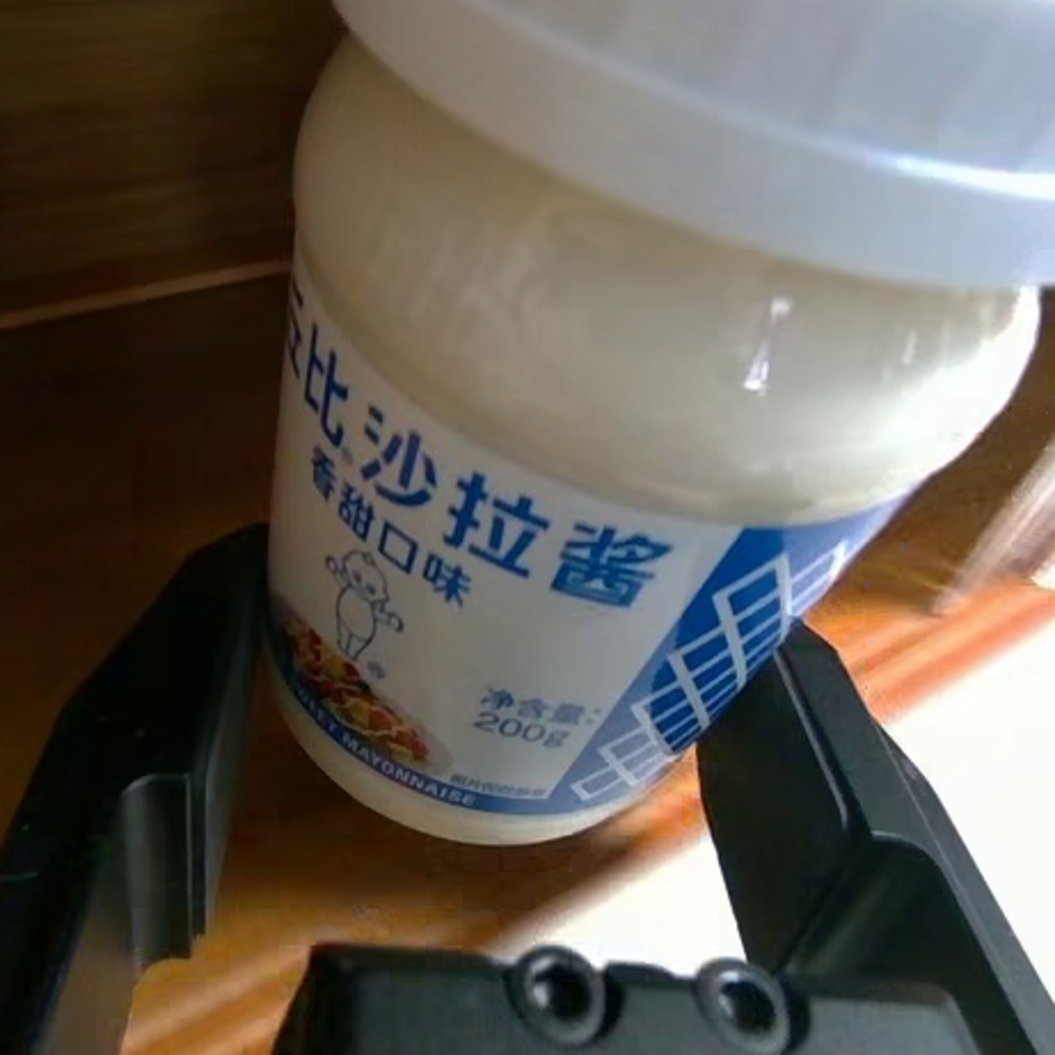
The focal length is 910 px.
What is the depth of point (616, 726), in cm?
7.8
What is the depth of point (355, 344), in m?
0.063
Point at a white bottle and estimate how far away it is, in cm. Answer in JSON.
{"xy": [683, 241], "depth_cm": 5.4}
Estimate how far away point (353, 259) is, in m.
0.062
